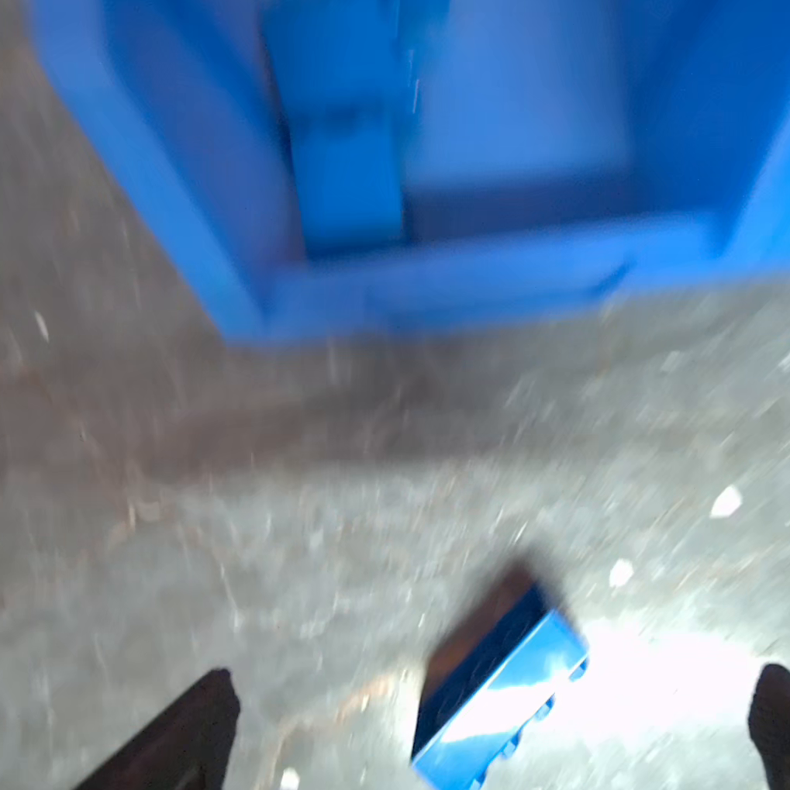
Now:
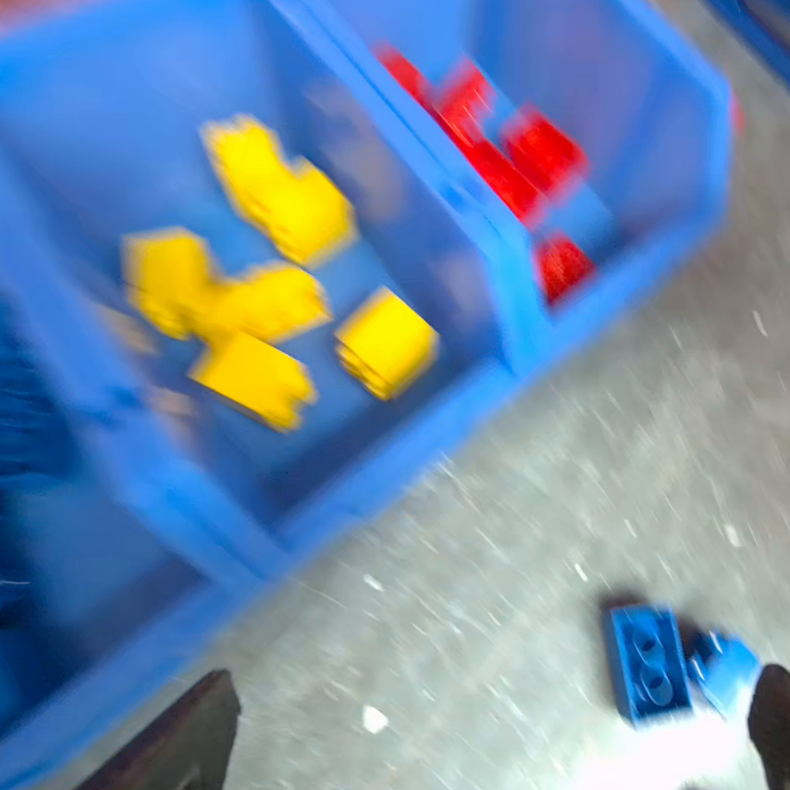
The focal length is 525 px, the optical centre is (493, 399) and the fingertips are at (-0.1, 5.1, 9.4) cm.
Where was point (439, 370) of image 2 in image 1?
out of view
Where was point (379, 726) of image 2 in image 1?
[726, 511]
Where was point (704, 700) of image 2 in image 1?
out of view
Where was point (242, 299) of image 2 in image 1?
out of view
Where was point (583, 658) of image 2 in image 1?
out of view
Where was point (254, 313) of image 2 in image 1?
out of view
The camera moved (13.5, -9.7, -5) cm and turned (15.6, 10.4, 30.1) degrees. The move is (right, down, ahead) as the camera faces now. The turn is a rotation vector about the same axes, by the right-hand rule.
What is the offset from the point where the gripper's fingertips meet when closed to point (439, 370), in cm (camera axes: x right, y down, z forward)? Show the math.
Match in image 1: out of view, so can't triangulate
Estimated depth ≈ 30.8 cm
Right of the camera ≈ -3.2 cm
Down from the camera ≈ -1.5 cm
Offset = (right, down, depth) − fingertips = (-3.2, -1.5, 30.8) − (-0.1, 5.1, 9.4) = (-3.1, -6.6, 21.4) cm
If I closed now, would that point be between the fingertips? no
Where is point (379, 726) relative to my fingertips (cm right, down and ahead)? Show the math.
Match in image 1: (726, 511)
Lens distortion: small
With the camera's turn undone = (726, 511) rotated by (-15.6, -10.4, -30.1) degrees = (694, 540)
Disparity in x = 694 − 379 = 315 px
Pixels from centre = 694 − 493 = 201 px
Depth = (focal length × move right − pixels from centre × move ahead) / disparity = (525 × 13.5 − 201 × (-5)) / 315 = (7087.5 − (-1005)) / 315 = 8092.5 / 315 = 25.7 cm
Right of the camera ≈ -5.6 cm
Down from the camera ≈ 15.0 cm
Offset = (right, down, depth) − fingertips = (-5.6, 15.0, 25.7) − (-0.1, 5.1, 9.4) = (-5.5, 9.9, 16.3) cm
If I closed now, would that point be between the fingertips? no
